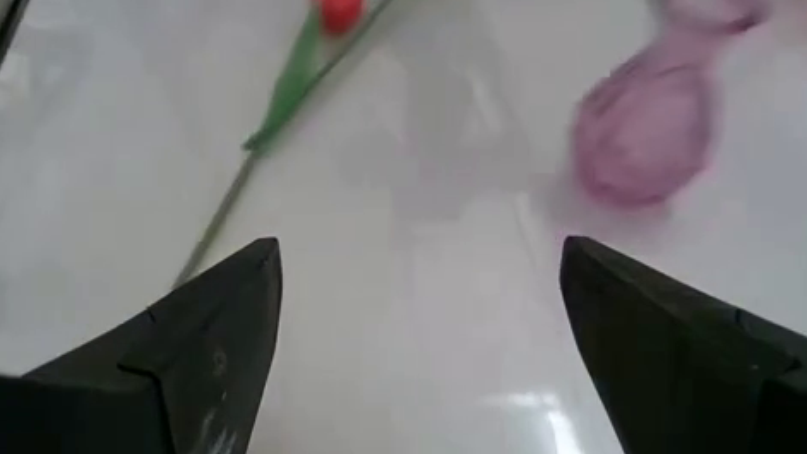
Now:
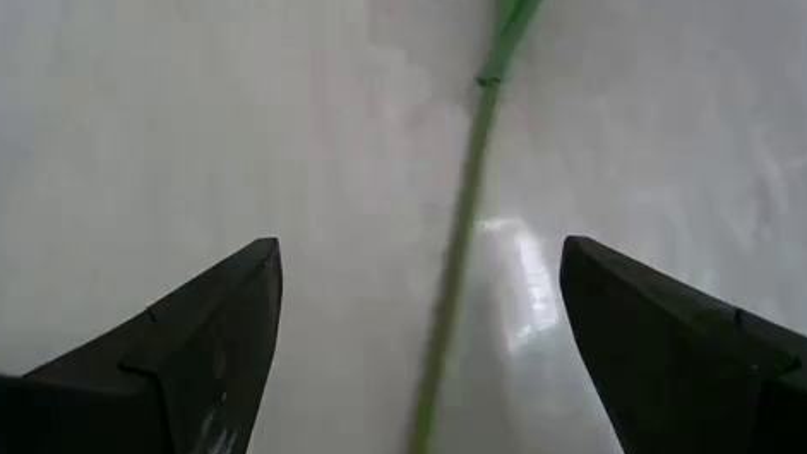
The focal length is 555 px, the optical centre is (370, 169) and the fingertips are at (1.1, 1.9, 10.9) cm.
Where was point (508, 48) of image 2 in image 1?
[270, 133]
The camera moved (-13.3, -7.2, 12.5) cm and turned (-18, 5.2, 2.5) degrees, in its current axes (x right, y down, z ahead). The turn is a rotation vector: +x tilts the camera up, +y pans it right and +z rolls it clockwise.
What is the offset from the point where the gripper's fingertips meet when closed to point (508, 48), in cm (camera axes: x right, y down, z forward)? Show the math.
Match in image 1: (270, 133)
Lens distortion: small
Corrected for the turn = (270, 133) rotated by (18, -5.2, -2.5) degrees = (201, -49)
Parallax in x = 201 - 508 = -307 px
Pixels from centre = 201 - 370 = -169 px
Depth = (focal length × move right - pixels from centre × move ahead) / parallax = (555 × (-13.3) - (-169) × 12.5) / (-307) = (-7381.5 - (-2112.5)) / (-307) = -5269 / (-307) = 17.2 cm
Right of the camera = (x - centre x) × depth / focal length = (508 - 370) × 17.2 / 555 = 4.3 cm
Down from the camera = (y - centre y) × depth / focal length = (48 - 169) × 17.2 / 555 = -3.7 cm
From the fingertips = (right, down, depth) - fingertips = (4.3, -3.7, 17.2) - (1.1, 1.9, 10.9) = (3.2, -5.6, 6.3) cm
Between the fingers? no
